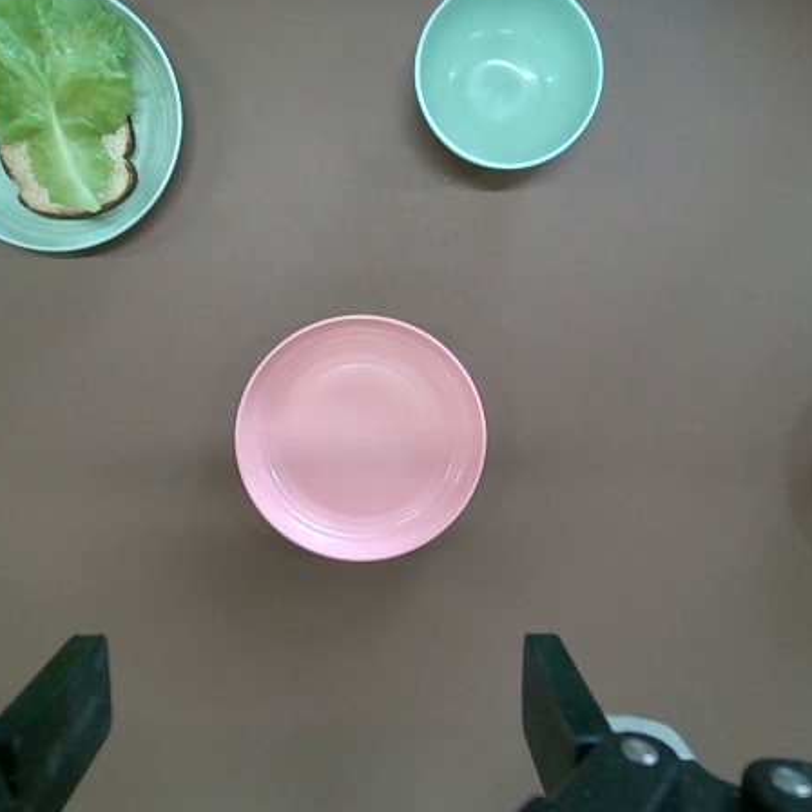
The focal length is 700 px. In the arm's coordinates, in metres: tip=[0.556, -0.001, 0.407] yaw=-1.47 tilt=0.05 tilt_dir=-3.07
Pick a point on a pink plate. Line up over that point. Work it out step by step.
Pink plate: at (359, 417)
Where the gripper would land: (351, 389)
Error right in the picture ~ 0.006 m
Error up in the picture ~ -0.023 m
Picture right, in the arm's axes = (cos(yaw), sin(yaw)) = (cos(-1.47), sin(-1.47)) = (0.101, -0.995)
Picture up, in the arm's axes = (-sin(yaw), cos(yaw)) = (0.995, 0.101)
Move = error right * picture right + error up * picture up = 0.006 * (0.101, -0.995) + (-0.023) * (0.995, 0.101) = (-0.022, -0.008) m
Goal = tip + move = (0.556, -0.001) + (-0.022, -0.008) = (0.534, -0.009) m
Length of the move = sqrt((-0.022)**2 + (-0.008)**2) = 0.023 m
Already lined up (within 0.02 m)? 0.023 >= 0.02, so no
